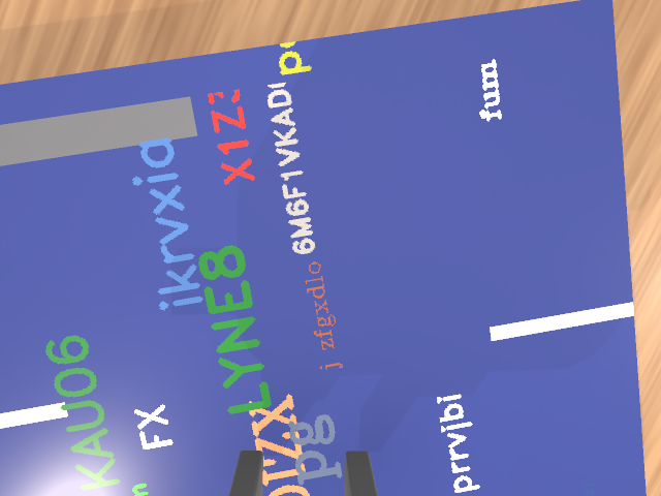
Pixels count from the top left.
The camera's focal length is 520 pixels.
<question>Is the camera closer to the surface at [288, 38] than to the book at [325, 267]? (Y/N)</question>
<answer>N</answer>
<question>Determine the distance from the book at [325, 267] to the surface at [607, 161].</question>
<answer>About 7.7 centimeters.</answer>
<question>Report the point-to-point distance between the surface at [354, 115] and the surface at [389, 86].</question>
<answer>About 1.1 centimeters apart.</answer>
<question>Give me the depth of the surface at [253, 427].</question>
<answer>Maybe 13.6 centimeters.</answer>
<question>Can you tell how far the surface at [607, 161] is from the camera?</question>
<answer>I'd say 13.3 centimeters.</answer>
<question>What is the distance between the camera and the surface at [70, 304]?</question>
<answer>Roughly 12.8 centimeters from the viewpoint.</answer>
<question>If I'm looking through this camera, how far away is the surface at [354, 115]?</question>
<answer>Close to 12.7 centimeters.</answer>
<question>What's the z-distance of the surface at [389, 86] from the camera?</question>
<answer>Looks like 12.6 centimeters.</answer>
